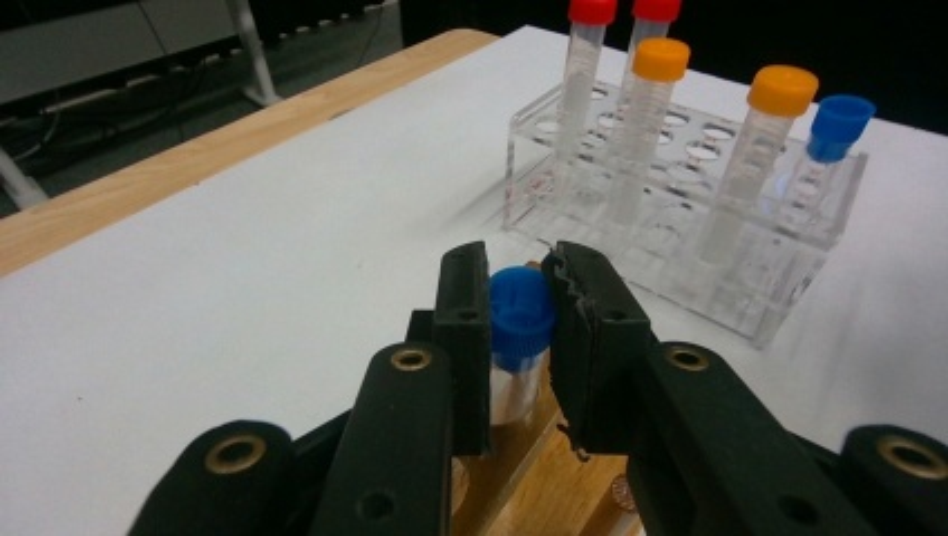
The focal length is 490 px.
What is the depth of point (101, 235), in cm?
29.3
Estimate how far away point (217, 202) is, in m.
0.318
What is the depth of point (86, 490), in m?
0.188
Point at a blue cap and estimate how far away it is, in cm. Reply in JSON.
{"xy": [844, 115], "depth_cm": 16.6}
